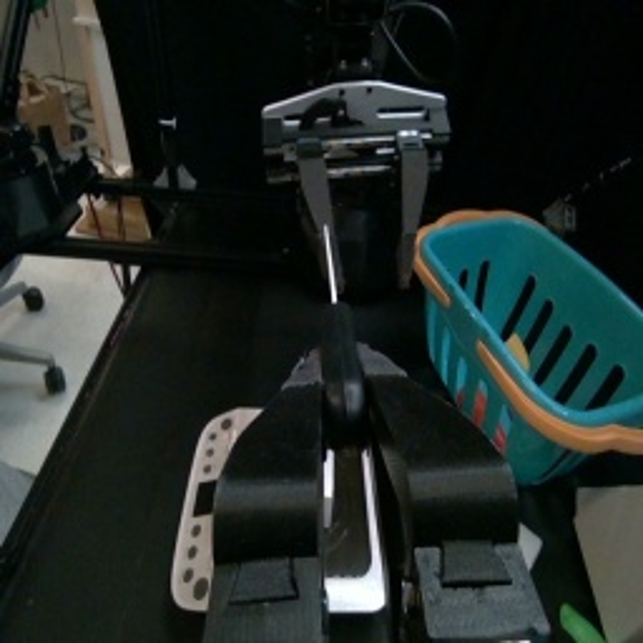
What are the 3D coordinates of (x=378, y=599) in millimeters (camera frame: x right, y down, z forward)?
(41, 158, 296)

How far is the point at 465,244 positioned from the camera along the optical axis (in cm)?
45.0

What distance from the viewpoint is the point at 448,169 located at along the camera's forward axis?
0.630 meters

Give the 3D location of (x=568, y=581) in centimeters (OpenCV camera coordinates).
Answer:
(21.1, 16.9, 33.6)

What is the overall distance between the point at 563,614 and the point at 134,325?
49.1 cm

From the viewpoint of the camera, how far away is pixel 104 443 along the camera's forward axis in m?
0.375

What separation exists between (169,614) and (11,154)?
50.9 centimetres

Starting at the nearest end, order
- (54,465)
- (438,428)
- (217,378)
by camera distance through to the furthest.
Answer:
1. (438,428)
2. (54,465)
3. (217,378)

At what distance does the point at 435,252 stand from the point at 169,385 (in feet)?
1.017

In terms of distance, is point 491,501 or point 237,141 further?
point 237,141

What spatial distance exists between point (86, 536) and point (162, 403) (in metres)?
0.116

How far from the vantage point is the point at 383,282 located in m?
0.545

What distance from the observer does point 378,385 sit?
0.112 metres

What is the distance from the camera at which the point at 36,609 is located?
0.286 meters

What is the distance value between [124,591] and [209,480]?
0.281ft

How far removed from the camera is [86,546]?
315mm

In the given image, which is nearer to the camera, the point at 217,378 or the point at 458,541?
the point at 458,541

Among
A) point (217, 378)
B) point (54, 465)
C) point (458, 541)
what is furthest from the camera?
point (217, 378)

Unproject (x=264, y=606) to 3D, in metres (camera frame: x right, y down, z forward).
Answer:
(-0.010, 0.038, 0.069)

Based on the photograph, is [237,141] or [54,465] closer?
[54,465]

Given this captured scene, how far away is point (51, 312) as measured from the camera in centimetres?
156.6

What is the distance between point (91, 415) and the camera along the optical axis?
39.5 cm

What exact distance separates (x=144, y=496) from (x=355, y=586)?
0.627 feet
